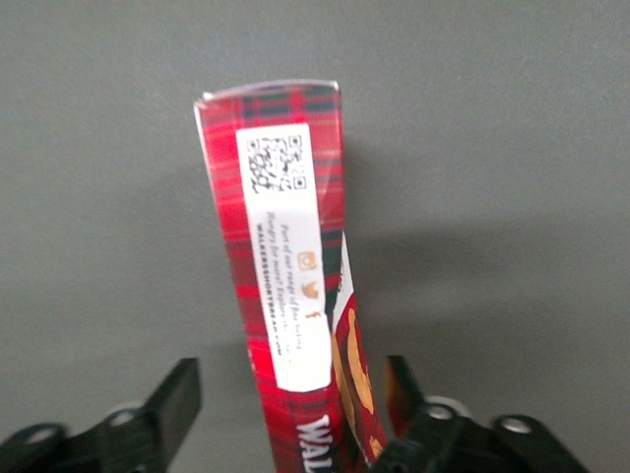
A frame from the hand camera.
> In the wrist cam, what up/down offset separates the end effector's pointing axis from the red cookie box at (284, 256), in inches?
Up: 2.3in.
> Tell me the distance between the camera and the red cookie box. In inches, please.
4.1in.
